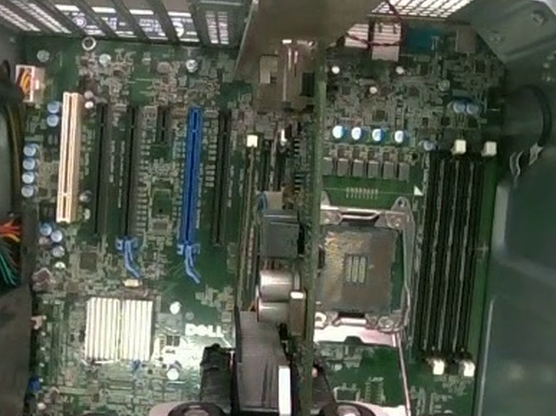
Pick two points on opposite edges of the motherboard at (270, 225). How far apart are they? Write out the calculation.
Real span ≈ 30.4 cm
Opposite edges: (39, 234), (490, 218)
Span in pixels = √((490 - 39)² + (234 - 218)²) = 451 px
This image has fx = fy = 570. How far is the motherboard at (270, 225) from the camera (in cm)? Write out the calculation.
Distance = focal length · real span / span in pixels = 570 · 30.4 / 451 = 38.4 cm
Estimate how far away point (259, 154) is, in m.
0.376
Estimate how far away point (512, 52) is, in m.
0.313
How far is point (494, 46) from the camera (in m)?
0.324
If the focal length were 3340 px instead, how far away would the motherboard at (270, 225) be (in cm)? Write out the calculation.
Distance = focal length · real span / span in pixels = 3340 · 30.4 / 451 = 225.1 cm
